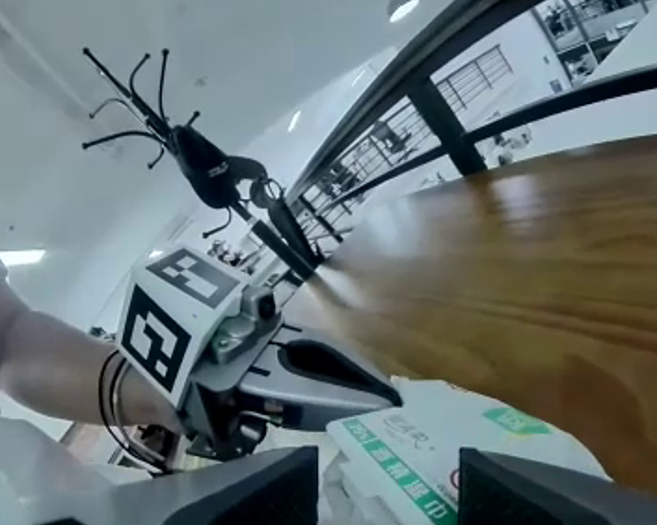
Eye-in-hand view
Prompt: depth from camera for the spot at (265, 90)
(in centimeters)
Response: 431.0 centimeters

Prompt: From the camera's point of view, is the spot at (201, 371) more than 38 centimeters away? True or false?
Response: false

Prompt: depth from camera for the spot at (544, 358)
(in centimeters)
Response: 15.5 centimeters

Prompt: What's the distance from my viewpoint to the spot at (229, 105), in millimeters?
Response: 4064 millimeters

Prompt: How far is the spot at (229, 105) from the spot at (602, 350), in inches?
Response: 192.9 inches

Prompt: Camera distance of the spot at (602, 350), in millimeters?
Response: 124 millimeters

